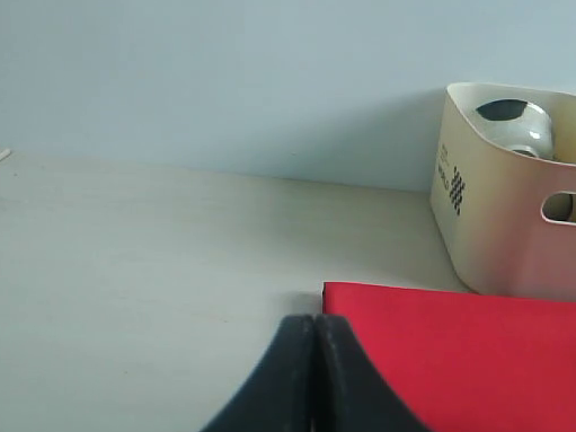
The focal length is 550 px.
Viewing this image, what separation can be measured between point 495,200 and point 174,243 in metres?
0.30

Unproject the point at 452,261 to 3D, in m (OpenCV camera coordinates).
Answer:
(0.161, 0.044, 0.536)

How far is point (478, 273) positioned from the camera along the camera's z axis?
497 mm

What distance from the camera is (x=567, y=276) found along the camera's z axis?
1.546ft

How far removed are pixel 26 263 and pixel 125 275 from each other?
8.7 centimetres

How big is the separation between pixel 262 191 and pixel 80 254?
223 mm

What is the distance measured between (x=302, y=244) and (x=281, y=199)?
101mm

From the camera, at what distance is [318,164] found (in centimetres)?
68.6

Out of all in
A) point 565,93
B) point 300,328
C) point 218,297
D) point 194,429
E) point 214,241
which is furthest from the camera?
point 565,93

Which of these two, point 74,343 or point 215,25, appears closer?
point 74,343

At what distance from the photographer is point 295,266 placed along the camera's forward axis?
52.3 cm

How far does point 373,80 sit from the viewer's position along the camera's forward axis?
0.63m

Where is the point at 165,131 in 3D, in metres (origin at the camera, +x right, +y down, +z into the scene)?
(-0.148, -0.102, 0.677)

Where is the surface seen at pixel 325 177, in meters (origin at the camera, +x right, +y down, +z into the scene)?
(0.047, -0.048, 0.694)

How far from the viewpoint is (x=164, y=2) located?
60.2 centimetres

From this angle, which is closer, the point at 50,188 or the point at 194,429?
the point at 194,429

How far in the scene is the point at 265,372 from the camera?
0.09 meters

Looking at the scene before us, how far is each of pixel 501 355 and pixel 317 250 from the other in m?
0.20

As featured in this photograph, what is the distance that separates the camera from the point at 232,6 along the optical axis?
0.60 metres

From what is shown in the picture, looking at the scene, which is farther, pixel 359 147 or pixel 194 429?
pixel 359 147

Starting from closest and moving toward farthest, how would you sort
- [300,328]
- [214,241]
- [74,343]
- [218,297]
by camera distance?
[300,328] → [74,343] → [218,297] → [214,241]

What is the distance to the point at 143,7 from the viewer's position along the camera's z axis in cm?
60.6

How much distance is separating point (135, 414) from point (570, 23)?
1.854 ft
